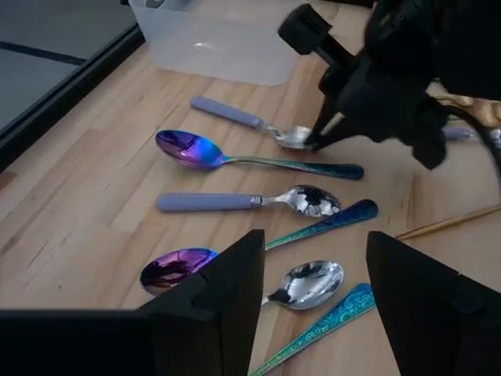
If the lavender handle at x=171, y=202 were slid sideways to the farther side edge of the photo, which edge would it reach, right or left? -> Right
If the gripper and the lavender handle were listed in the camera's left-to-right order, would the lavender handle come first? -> Yes
